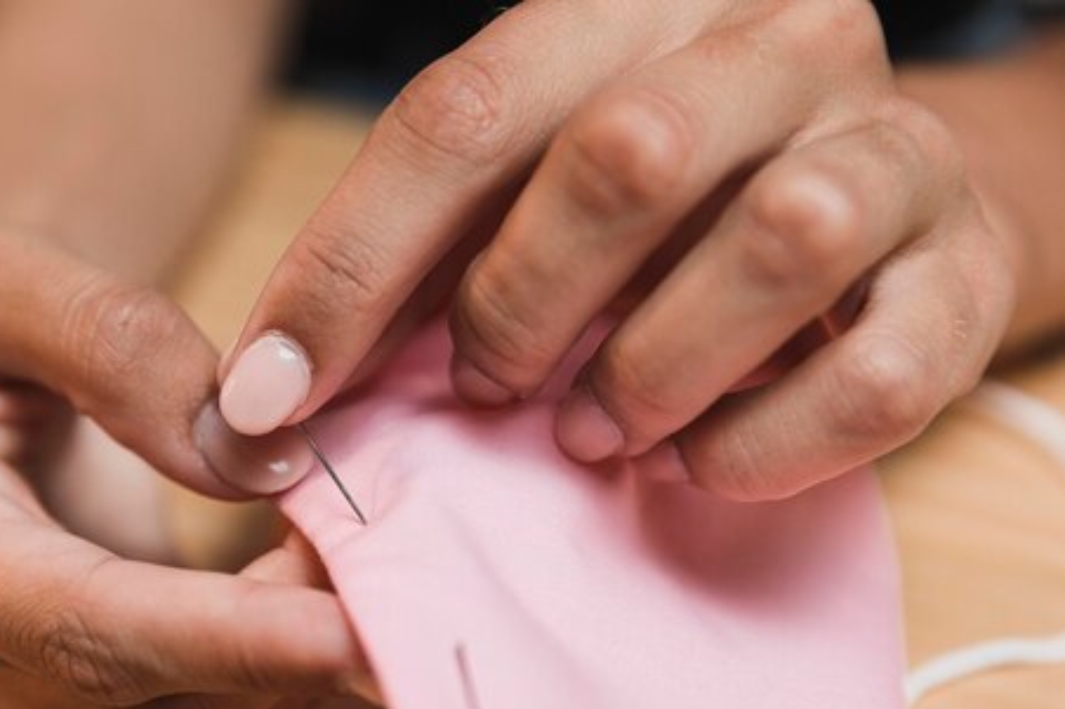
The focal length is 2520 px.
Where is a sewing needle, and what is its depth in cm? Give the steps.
Pixel: (331, 472)
Endpoints: (298, 425), (366, 524)
Size in the image = √((366 − 298)² + (524 − 425)²) = 120 px
Actual size ≈ 1.6 cm
Depth = focal length × actual size ÷ size in the image = 2520 × 1.6 ÷ 120 = 33.6 cm
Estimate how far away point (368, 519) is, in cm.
32.8
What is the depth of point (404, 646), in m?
0.30
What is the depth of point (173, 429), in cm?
34.0
